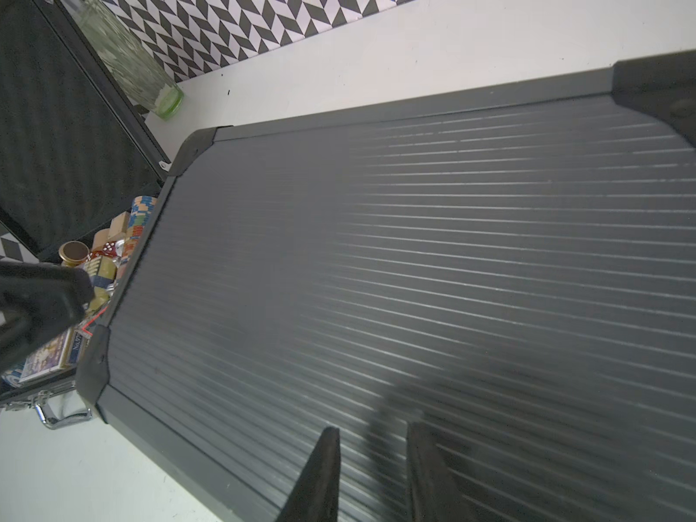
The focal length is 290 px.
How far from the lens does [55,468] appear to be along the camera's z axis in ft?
1.034

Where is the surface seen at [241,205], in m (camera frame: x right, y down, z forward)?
(-0.068, -0.033, 0.186)

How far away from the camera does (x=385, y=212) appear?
0.443ft

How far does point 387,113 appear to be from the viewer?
6.27 inches

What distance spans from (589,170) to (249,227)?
160 mm

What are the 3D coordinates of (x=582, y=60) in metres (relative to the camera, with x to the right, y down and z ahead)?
(0.169, -0.135, 0.215)

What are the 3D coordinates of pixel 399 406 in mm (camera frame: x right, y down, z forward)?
(18, 48, 103)

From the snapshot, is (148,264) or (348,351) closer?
(348,351)

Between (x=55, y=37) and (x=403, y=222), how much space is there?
0.423 meters

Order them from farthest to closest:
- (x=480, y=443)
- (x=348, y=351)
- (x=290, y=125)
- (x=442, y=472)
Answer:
(x=290, y=125), (x=348, y=351), (x=480, y=443), (x=442, y=472)

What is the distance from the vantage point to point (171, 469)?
137mm

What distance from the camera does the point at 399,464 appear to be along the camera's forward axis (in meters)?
0.094

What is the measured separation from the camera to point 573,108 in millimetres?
116

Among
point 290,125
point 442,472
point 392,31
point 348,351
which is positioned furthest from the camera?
point 392,31

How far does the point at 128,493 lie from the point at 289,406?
0.259 m

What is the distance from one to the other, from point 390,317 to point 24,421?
543mm

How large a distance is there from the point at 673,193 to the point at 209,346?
0.644ft

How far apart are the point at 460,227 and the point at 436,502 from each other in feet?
0.285

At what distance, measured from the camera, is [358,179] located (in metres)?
0.149

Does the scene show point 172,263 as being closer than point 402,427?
No

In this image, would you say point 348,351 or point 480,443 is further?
point 348,351

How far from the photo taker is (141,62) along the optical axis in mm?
460

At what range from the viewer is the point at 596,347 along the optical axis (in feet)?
0.285
